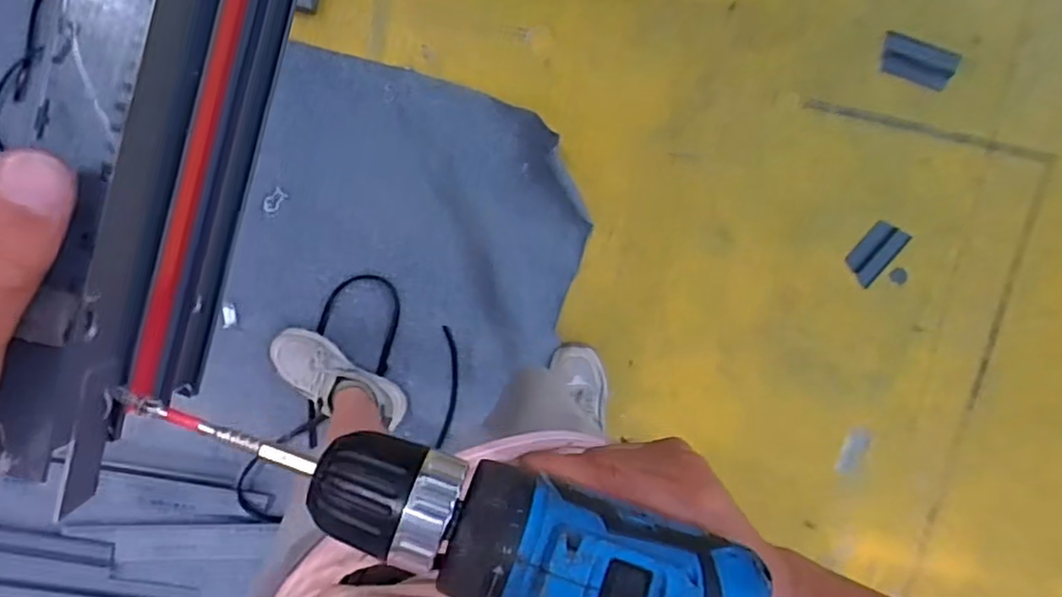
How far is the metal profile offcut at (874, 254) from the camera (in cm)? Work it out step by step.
Endpoints: (903, 230), (857, 282)
Real span: about 13.0 cm
Apparent span = sqrt((903 - 857)^2 + (282 - 230)^2) = 69 px
Focal length: about 680 px
Distance = focal length * real span / apparent span = 680 * 13.0 / 69 = 128.1 cm
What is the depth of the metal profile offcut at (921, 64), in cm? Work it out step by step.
Endpoints: (882, 47), (955, 73)
Real span: about 14.0 cm
Apparent span = sqrt((955 - 882)^2 + (73 - 47)^2) = 77 px
Distance = focal length * real span / apparent span = 680 * 14.0 / 77 = 123.6 cm
